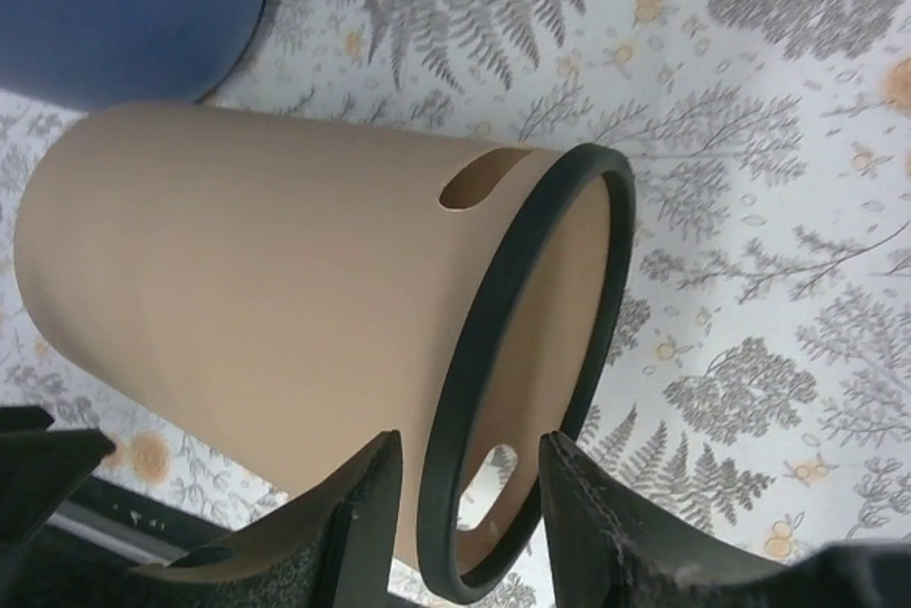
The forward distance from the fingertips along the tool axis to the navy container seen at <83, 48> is 25 cm.
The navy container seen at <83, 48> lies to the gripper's left.
